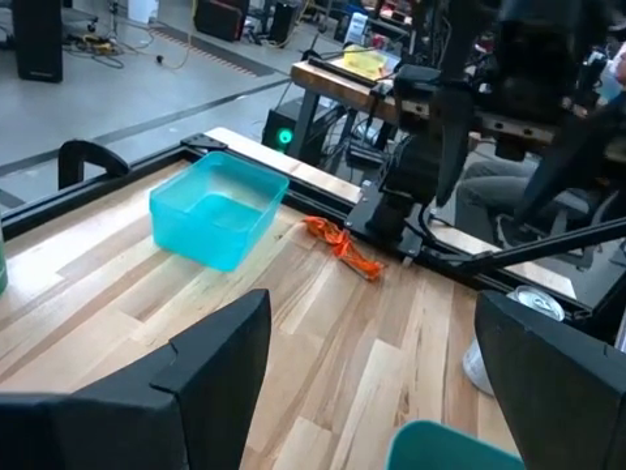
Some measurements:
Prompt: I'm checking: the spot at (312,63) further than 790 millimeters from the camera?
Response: Yes

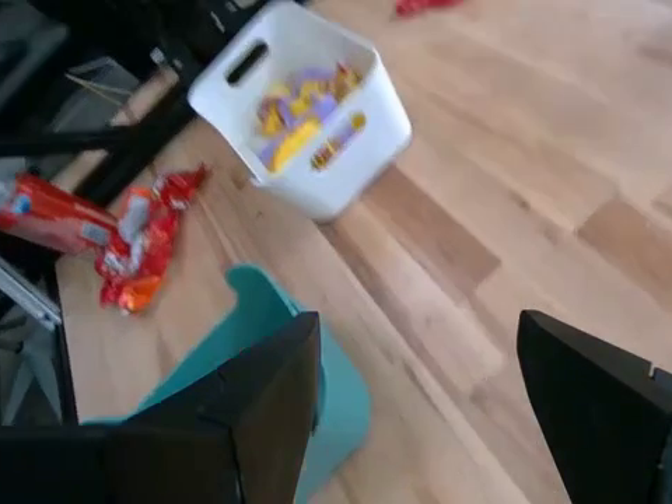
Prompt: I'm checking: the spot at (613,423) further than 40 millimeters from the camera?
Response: Yes

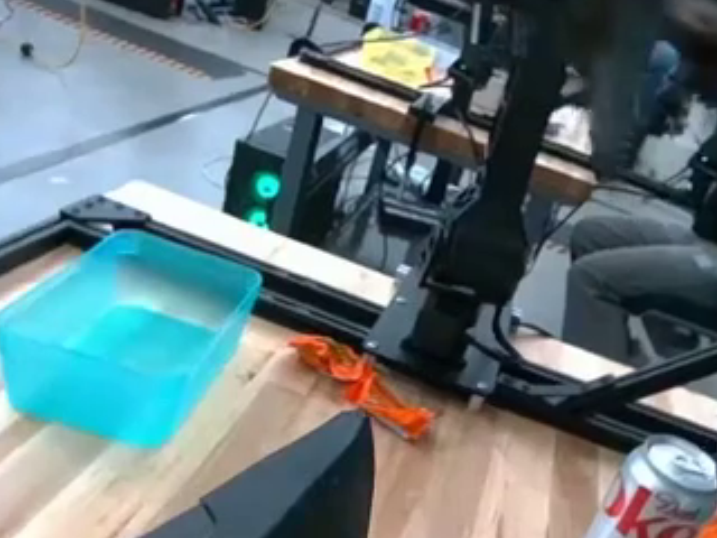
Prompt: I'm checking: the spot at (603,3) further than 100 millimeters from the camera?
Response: Yes

